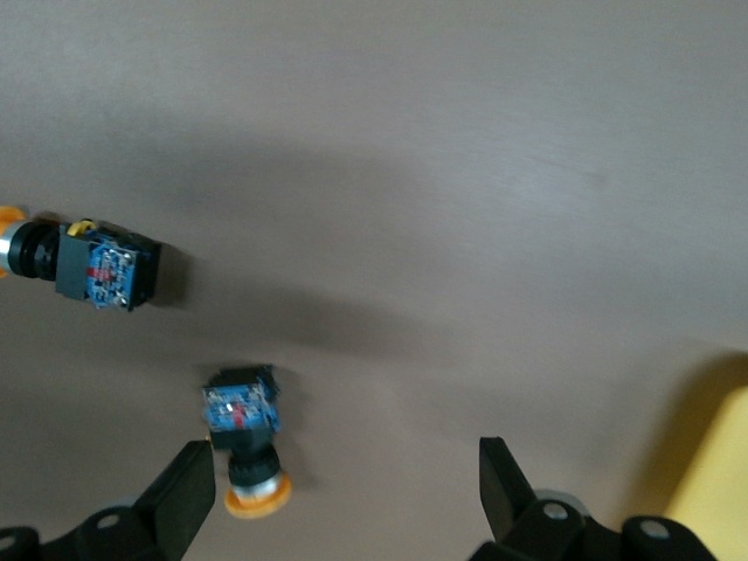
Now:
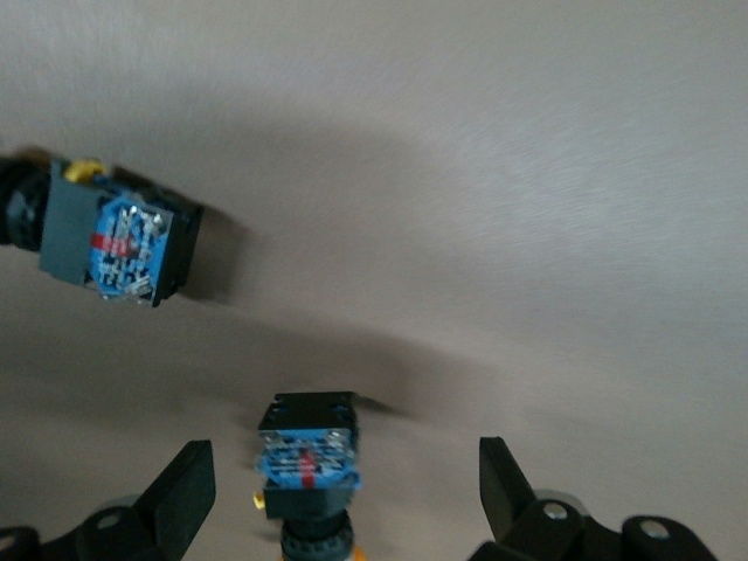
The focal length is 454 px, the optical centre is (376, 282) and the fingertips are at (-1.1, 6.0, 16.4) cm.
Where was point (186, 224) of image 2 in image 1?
[148, 257]
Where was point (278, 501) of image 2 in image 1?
[221, 439]
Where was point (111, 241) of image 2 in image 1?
[99, 271]
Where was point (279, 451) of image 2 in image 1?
[218, 403]
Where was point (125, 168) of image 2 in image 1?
[107, 223]
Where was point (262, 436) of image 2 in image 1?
[206, 393]
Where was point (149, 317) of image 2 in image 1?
[126, 319]
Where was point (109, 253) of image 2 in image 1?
[98, 279]
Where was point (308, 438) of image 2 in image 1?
[235, 392]
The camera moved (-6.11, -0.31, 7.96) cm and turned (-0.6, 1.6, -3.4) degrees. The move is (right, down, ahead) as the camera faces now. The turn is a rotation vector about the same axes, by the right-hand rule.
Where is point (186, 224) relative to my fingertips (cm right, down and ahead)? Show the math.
Match in image 1: (148, 257)
Lens distortion: small
Corrected for the turn = (148, 257) rotated by (0.6, -1.6, 3.4) degrees = (134, 238)
Parallax in x = 134 - 186 = -52 px
Pixels from centre = 134 - 376 = -242 px
Depth = (focal length * move right - pixels from centre * move ahead) / parallax = (454 * (-6.11) - (-242) * 7.96) / (-52) = (-2773.94 - (-1926.32)) / (-52) = -847.62 / (-52) = 16.3 cm
Right of the camera = (x - centre x) * depth / focal length = (186 - 376) * 16.3 / 454 = -6.8 cm
Down from the camera = (y - centre y) * depth / focal length = (224 - 282) * 16.3 / 454 = -2.1 cm
From the fingertips = (right, down, depth) - fingertips = (-6.8, -2.1, 16.3) - (-1.1, 6.0, 16.4) = (-5.7, -8.1, -0.1) cm
Is that point where the fingertips would close? no
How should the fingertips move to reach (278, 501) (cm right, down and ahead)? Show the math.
Match in image 1: (221, 439)
Lens distortion: small
Corrected for the turn = (221, 439) rotated by (0.6, -1.6, 3.4) degrees = (198, 425)
Parallax in x = 198 - 278 = -80 px
Pixels from centre = 198 - 376 = -178 px
Depth = (focal length * move right - pixels from centre * move ahead) / parallax = (454 * (-6.11) - (-178) * 7.96) / (-80) = (-2773.94 - (-1416.88)) / (-80) = -1357.06 / (-80) = 17.0 cm
Right of the camera ≈ -3.7 cm
Down from the camera ≈ 8.3 cm
From the fingertips = (right, down, depth) - fingertips = (-3.7, 8.3, 17.0) - (-1.1, 6.0, 16.4) = (-2.6, 2.3, 0.6) cm
Is that point where the fingertips would close? no
